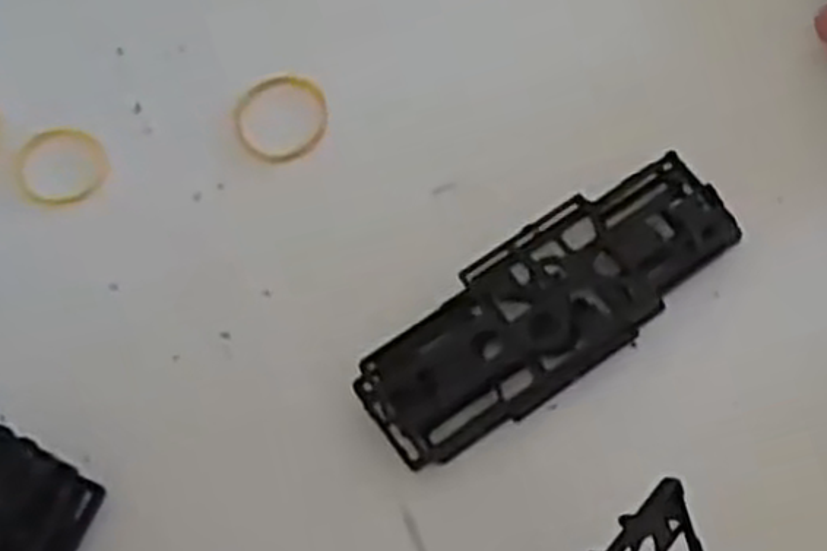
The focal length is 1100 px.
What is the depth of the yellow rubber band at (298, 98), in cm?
37.4
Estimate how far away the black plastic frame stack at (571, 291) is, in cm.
34.5
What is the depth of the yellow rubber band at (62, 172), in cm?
36.4
